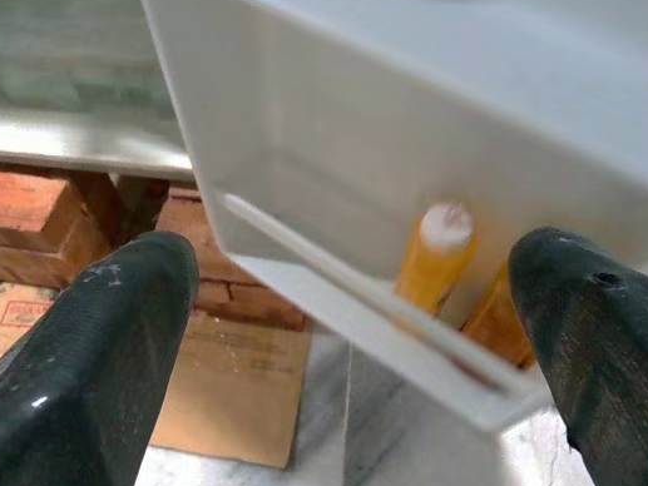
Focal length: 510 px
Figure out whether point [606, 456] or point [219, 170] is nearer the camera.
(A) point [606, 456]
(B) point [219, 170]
A
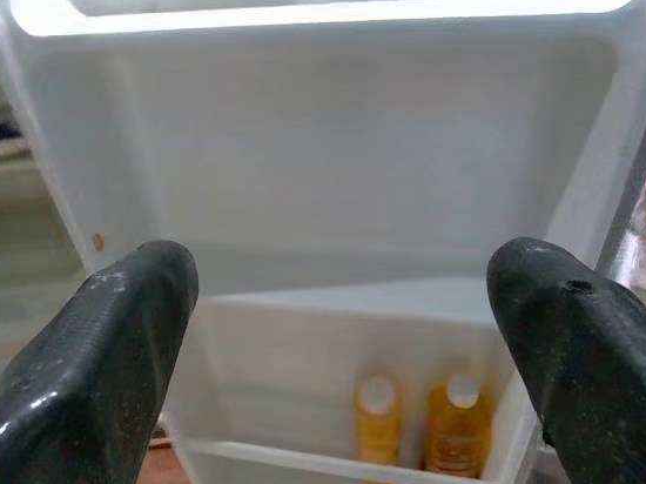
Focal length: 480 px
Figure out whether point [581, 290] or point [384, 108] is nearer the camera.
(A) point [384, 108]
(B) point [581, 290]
B
